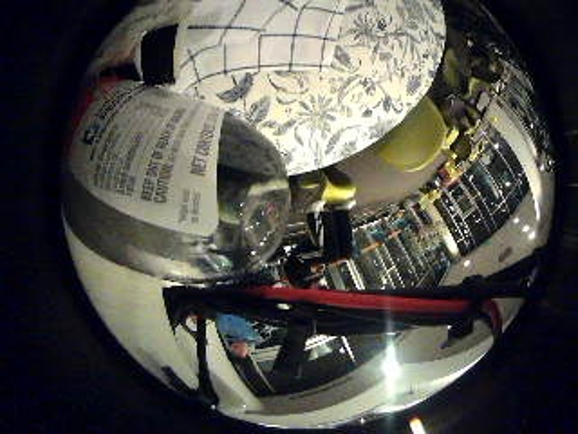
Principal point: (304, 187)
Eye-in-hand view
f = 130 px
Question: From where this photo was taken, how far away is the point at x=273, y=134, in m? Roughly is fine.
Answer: approximately 0.32 meters

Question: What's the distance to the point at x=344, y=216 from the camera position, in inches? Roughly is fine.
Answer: approximately 59 inches

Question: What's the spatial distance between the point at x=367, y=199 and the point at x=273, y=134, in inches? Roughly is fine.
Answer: approximately 136 inches

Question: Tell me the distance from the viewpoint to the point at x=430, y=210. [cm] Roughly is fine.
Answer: approximately 406 centimeters

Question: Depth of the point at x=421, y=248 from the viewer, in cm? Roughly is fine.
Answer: approximately 372 centimeters

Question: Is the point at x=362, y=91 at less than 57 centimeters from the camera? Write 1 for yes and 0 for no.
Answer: 1

